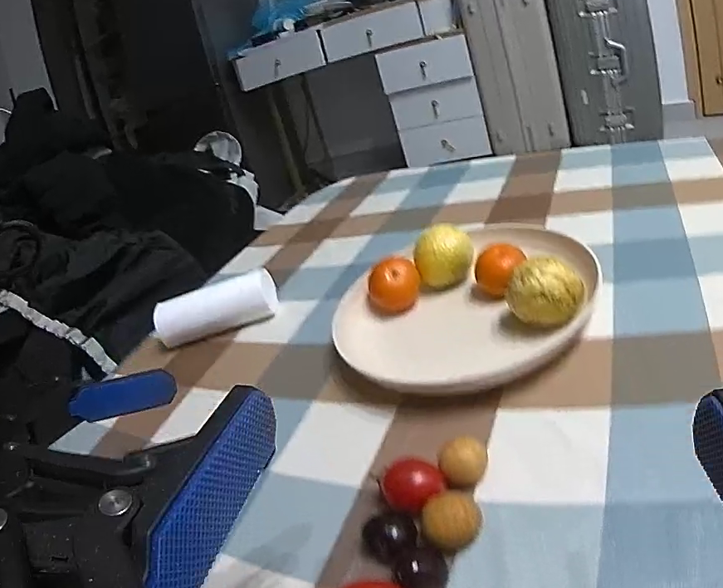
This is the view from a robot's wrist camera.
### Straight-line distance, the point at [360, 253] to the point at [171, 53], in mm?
2285 mm

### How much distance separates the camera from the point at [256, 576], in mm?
267 mm

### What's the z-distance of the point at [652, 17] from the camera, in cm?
190.3 cm

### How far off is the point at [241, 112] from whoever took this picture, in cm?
242.6 cm

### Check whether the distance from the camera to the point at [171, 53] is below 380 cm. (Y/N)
Y

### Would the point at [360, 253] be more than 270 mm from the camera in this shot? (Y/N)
Y

